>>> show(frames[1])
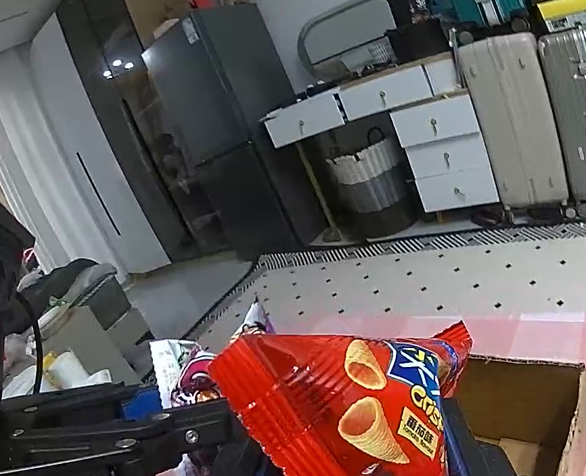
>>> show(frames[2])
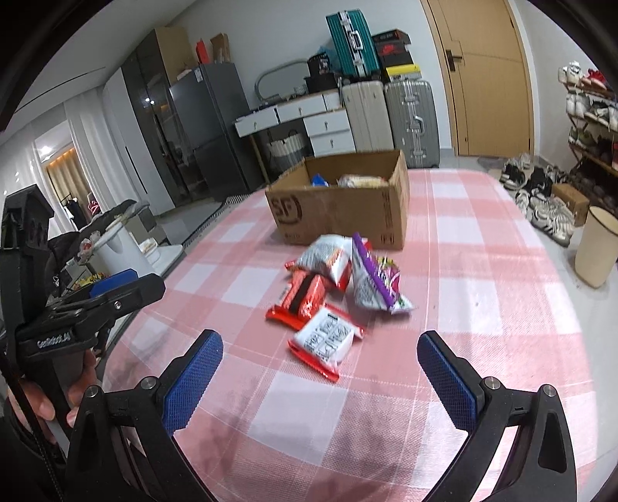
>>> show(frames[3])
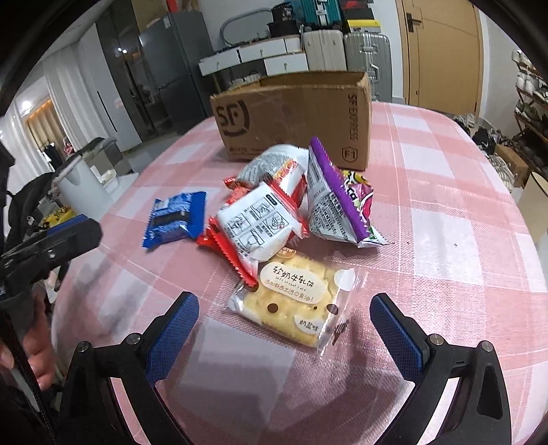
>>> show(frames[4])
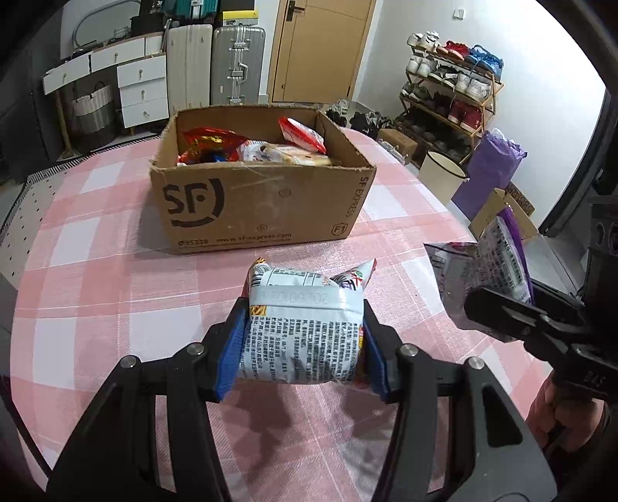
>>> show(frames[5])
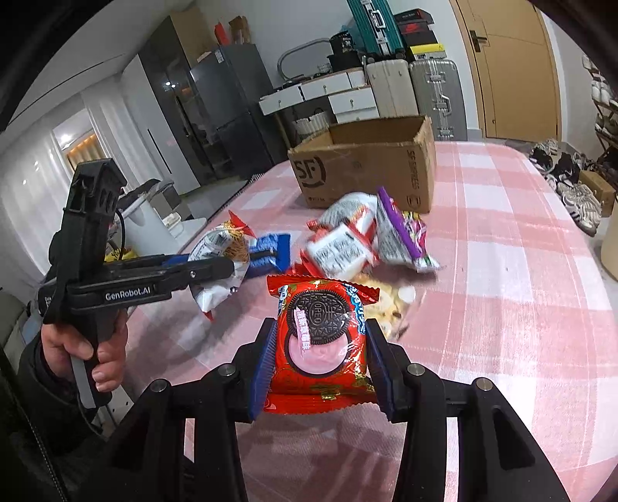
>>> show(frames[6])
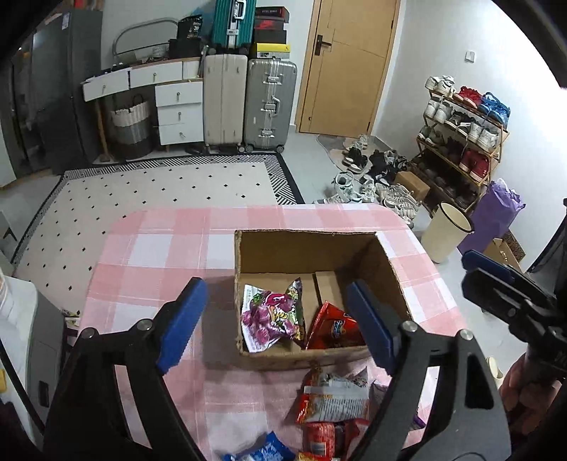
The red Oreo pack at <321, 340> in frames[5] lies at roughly 0.10 metres from the camera.
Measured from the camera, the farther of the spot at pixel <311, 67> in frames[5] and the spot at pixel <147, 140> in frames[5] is the spot at pixel <147, 140> in frames[5].
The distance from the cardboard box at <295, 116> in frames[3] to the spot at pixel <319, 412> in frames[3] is 0.27 metres.
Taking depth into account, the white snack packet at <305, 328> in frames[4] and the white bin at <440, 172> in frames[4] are 1.21 metres apart.
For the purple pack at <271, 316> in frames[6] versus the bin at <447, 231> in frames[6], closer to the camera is the purple pack.
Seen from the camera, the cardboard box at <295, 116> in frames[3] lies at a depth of 0.21 metres.
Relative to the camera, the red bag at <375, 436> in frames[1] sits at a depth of 0.07 metres.
